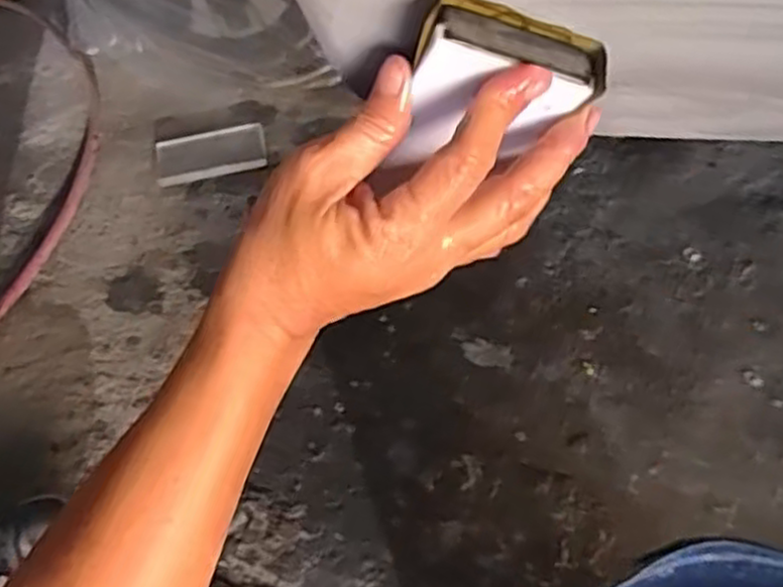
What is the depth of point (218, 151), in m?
0.940
